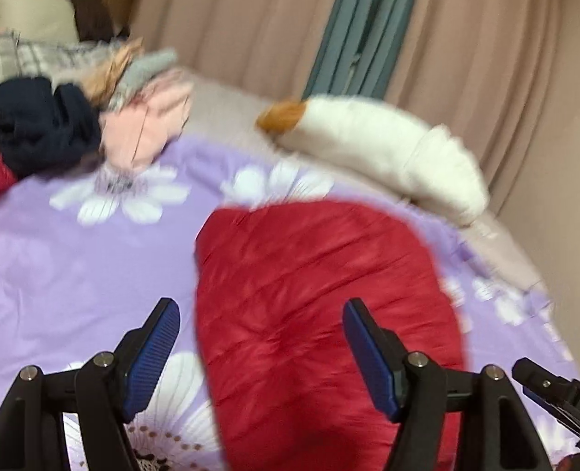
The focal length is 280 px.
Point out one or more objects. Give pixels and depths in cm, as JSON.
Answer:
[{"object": "purple floral bedspread", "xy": [69, 259], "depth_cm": 27.1}, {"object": "white plush toy", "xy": [384, 153], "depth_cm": 59.9}, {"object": "beige curtain", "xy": [264, 10], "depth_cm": 101.8}]

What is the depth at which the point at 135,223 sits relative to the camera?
37.1 centimetres

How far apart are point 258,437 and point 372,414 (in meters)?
0.07

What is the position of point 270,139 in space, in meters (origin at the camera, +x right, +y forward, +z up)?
(-0.047, 0.710, 0.250)

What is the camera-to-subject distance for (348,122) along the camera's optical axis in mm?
606

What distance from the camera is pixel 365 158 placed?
61.0 centimetres

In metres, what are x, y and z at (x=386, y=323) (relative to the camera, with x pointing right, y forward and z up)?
(0.068, 0.183, -0.061)

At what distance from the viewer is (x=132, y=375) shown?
0.06m

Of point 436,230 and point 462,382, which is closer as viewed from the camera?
point 462,382

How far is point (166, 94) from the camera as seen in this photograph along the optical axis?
1.759ft

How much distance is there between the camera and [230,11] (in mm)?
1020

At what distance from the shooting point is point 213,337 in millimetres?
223

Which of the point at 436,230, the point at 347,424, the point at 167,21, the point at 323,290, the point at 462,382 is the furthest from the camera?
the point at 167,21

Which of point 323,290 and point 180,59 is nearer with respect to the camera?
point 323,290

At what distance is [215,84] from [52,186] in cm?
95.9

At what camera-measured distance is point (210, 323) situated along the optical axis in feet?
0.77

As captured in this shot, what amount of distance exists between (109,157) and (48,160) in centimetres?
13.3

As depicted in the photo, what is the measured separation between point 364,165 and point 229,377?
0.55 metres
